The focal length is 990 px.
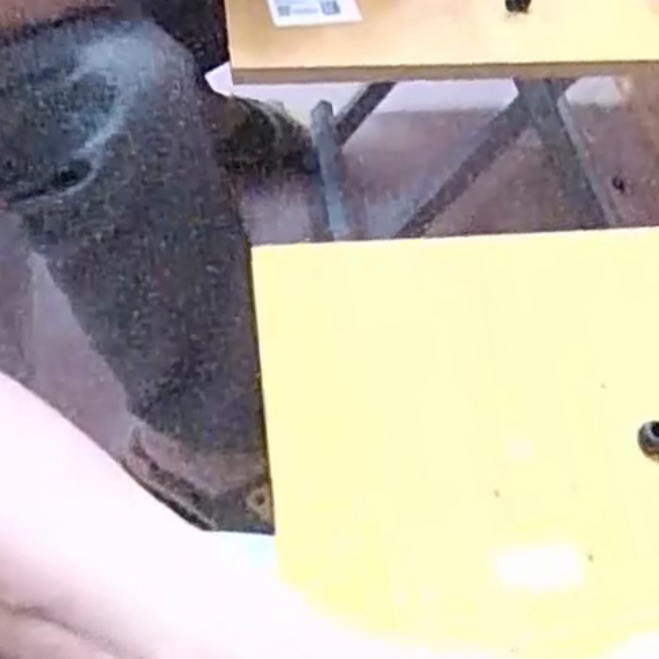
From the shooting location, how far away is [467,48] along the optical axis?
0.622 m

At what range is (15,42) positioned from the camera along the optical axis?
58.8 cm

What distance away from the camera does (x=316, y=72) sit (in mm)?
620

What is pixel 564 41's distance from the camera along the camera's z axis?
63.9cm
